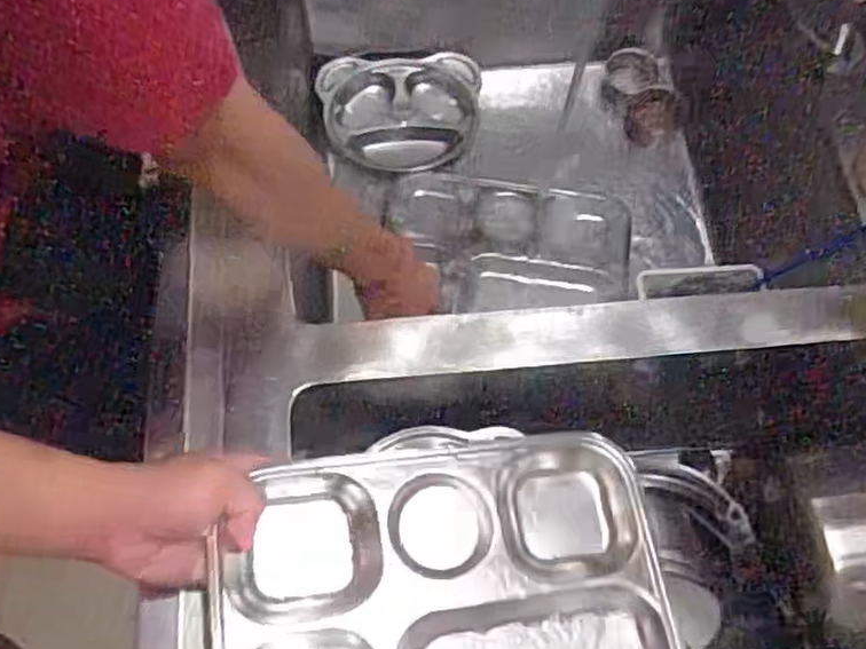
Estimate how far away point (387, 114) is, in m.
1.02
